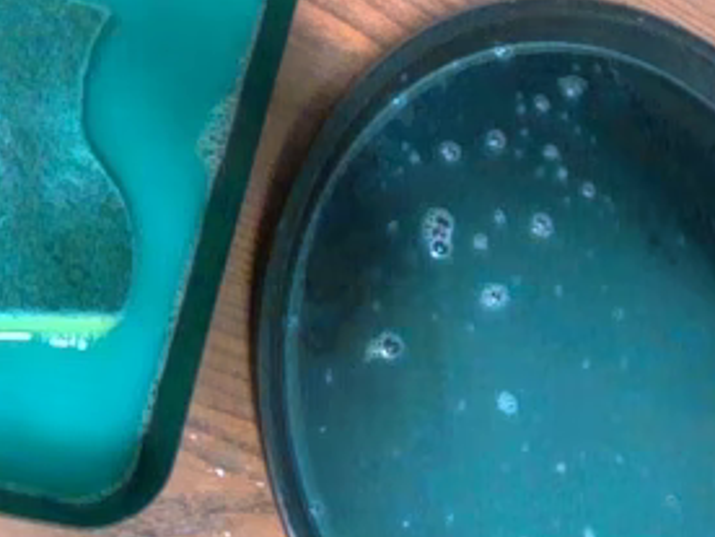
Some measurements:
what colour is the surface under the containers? The surface is brown.
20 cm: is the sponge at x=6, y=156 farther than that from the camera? Yep.
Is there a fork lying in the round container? No, there's no fork visible in the round container.
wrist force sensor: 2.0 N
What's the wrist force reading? The wrist force reading is 2.0 N.
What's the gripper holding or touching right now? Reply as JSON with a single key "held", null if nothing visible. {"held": null}
